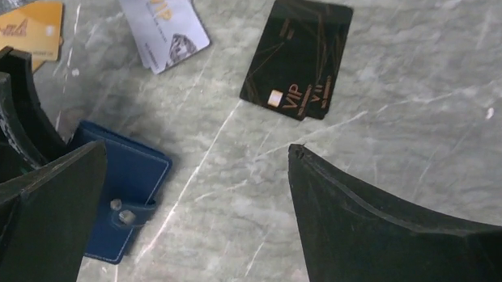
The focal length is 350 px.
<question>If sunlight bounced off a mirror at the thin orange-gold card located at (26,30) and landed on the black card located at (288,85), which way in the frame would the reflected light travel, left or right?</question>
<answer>right</answer>
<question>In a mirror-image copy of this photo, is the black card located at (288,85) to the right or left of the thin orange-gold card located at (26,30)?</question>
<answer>left</answer>
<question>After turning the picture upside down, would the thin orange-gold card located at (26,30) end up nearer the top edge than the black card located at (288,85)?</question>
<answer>no</answer>
